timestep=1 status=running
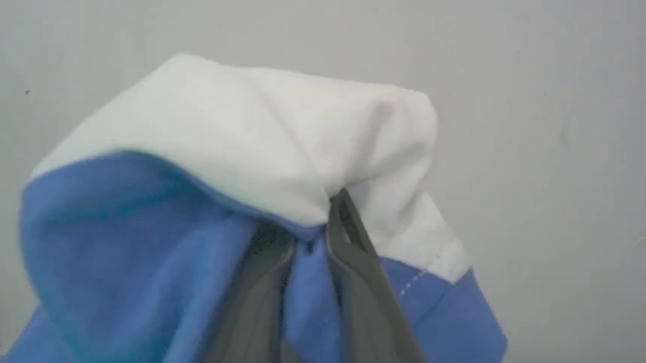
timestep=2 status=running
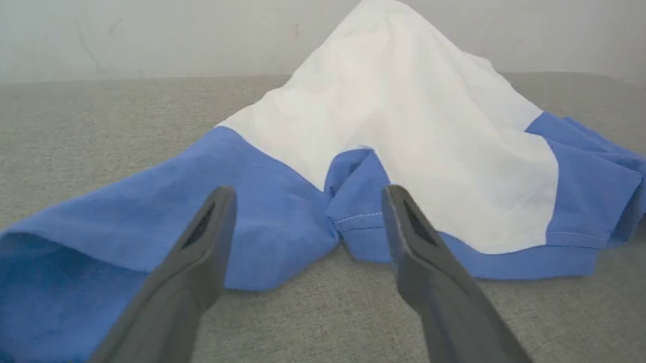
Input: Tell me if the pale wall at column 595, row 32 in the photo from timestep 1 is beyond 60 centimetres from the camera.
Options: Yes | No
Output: No
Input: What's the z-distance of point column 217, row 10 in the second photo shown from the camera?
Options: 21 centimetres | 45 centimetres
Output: 45 centimetres
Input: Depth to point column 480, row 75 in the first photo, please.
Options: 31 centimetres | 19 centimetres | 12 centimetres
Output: 31 centimetres
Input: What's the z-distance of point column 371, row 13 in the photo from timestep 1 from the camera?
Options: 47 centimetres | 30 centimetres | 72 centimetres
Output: 30 centimetres
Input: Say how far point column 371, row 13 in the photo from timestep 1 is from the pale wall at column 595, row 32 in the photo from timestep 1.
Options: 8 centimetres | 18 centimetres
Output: 18 centimetres
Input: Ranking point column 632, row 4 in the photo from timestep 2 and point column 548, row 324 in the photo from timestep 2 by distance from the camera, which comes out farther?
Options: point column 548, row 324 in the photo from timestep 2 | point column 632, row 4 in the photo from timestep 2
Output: point column 632, row 4 in the photo from timestep 2
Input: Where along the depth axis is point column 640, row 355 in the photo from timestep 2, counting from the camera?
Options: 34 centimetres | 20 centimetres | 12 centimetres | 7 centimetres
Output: 20 centimetres
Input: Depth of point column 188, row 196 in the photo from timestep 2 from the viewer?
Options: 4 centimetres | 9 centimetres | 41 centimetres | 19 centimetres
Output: 19 centimetres
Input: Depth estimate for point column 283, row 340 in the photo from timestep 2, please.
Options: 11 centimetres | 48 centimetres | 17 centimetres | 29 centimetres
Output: 17 centimetres
